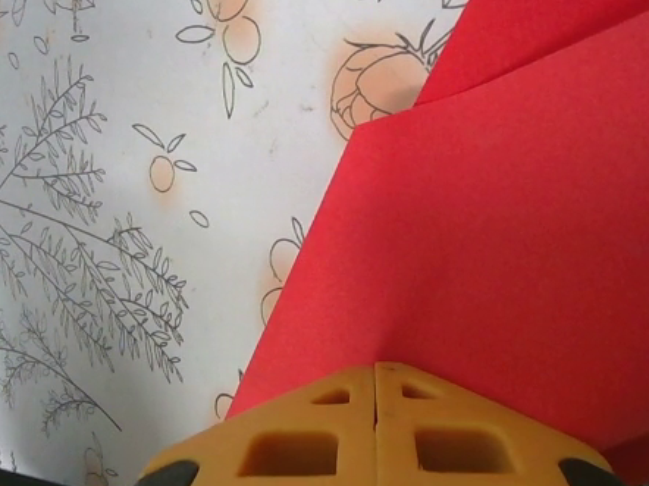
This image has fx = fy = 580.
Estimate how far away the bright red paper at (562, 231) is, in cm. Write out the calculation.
Actual size ≈ 4.6 cm
Edges: (499, 78), (646, 432)
Apparent size = sqrt((646 - 499)^2 + (432 - 78)^2) = 383 px
Distance from the camera = focal length * actual size / apparent size = 580 * 4.6 / 383 = 7.0 cm
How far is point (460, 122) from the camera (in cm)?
7.7
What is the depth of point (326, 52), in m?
0.095
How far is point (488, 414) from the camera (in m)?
0.074
